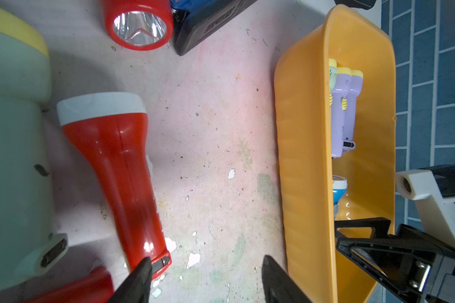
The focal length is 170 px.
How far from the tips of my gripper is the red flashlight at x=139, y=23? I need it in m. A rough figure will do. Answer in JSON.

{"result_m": 0.14}

